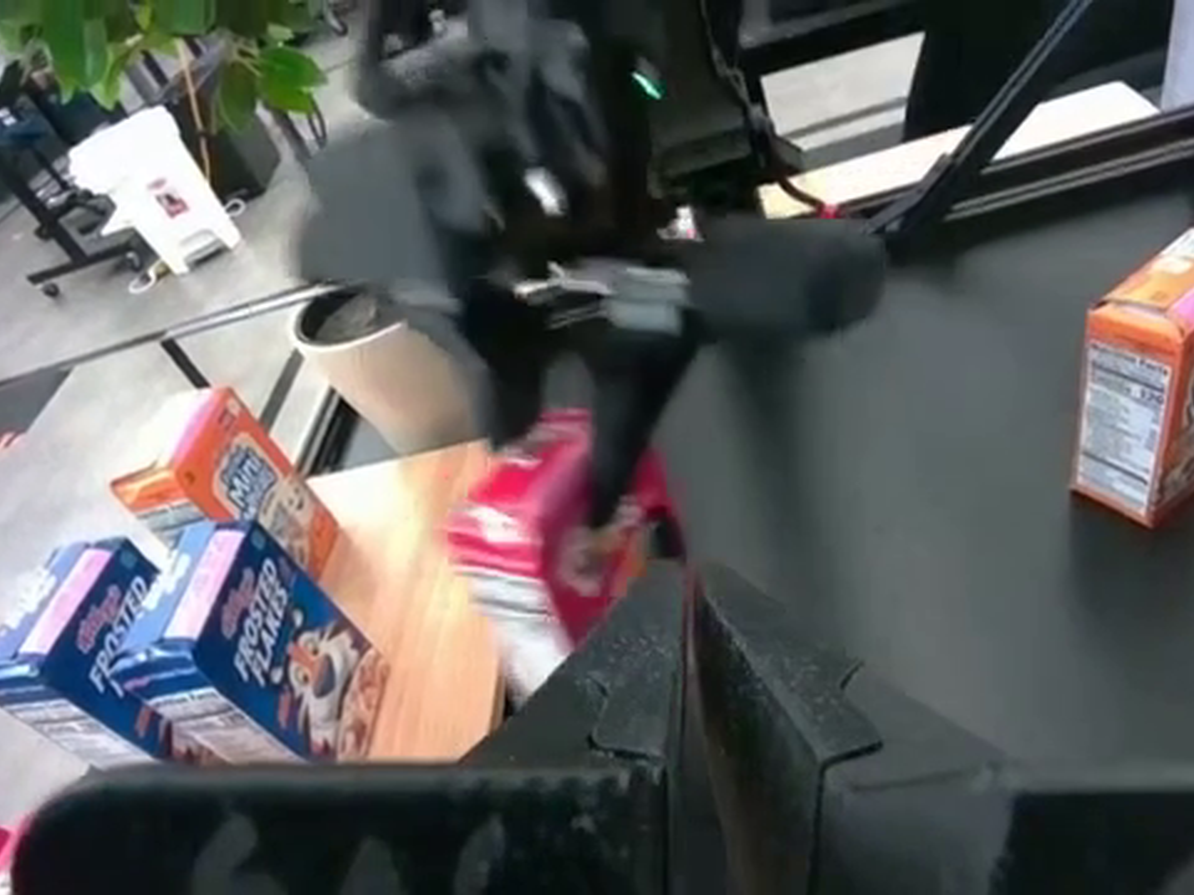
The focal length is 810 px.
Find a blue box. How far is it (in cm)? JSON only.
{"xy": [249, 662], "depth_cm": 33.0}
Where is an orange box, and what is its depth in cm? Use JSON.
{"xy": [1185, 321], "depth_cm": 31.8}
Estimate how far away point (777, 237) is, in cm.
19.9
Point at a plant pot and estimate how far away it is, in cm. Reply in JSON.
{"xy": [376, 359], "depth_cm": 50.8}
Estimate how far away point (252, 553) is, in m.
0.347
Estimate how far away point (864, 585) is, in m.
0.423
